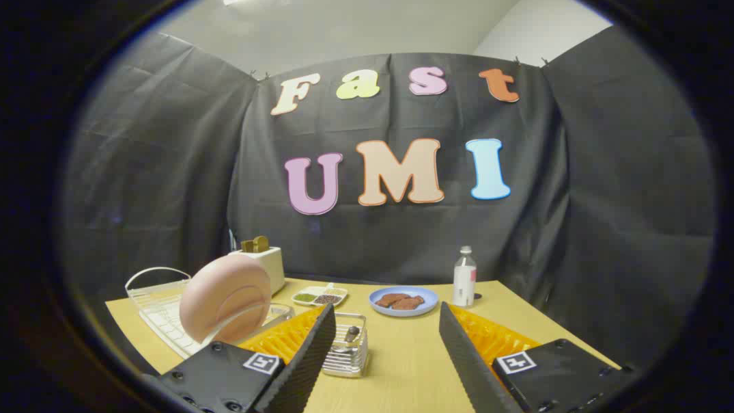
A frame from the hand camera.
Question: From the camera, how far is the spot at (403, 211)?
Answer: The camera is 91.1 cm from the spot at (403, 211).

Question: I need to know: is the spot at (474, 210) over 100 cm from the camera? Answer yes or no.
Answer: No

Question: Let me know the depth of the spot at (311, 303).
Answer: Around 57.4 cm.

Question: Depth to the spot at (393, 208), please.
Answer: 92.4 cm from the camera.

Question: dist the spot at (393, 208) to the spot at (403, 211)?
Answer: It comes to 4.6 cm.

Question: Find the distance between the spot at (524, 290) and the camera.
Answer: Approximately 67.4 cm.

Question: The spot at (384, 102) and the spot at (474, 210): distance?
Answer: They're about 72.4 cm apart.

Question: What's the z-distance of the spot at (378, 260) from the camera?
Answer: 92.9 cm or so.

